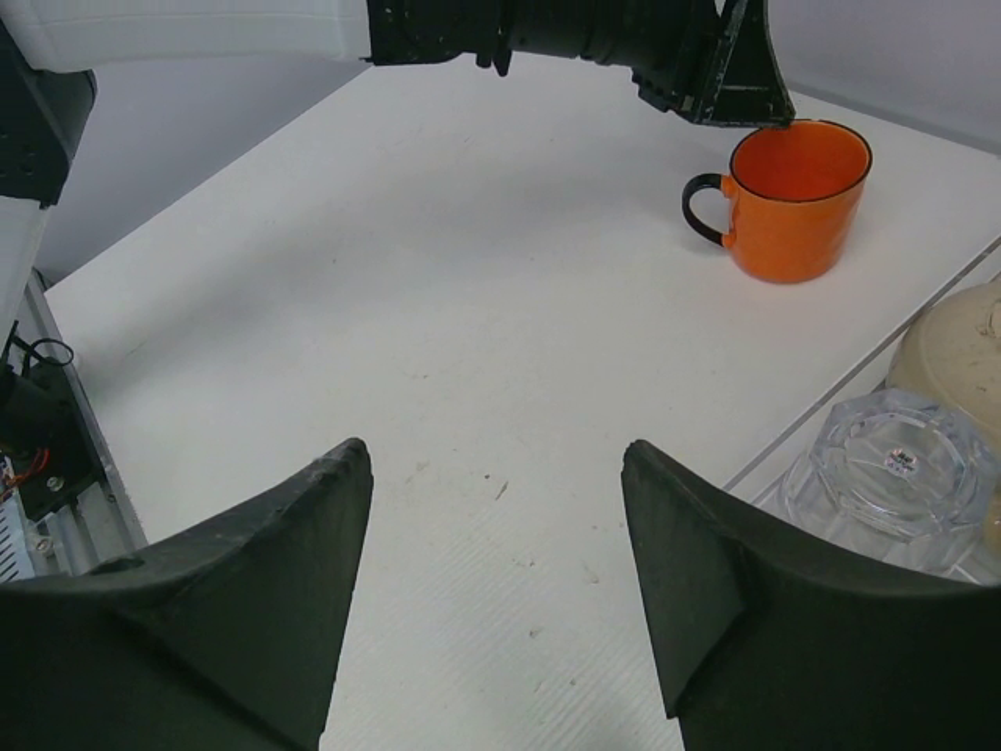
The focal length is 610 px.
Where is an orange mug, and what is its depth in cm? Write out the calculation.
Pixel: (793, 183)
Opposite edges: (746, 270), (798, 121)
Size in the image = sqrt((798 - 746)^2 + (270 - 121)^2) = 158 px
Actual size: about 11.0 cm
Distance = focal length * actual size / size in the image = 610 * 11.0 / 158 = 42.5 cm
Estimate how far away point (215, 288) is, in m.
0.640
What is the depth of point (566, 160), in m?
0.611
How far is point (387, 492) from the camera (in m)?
0.452
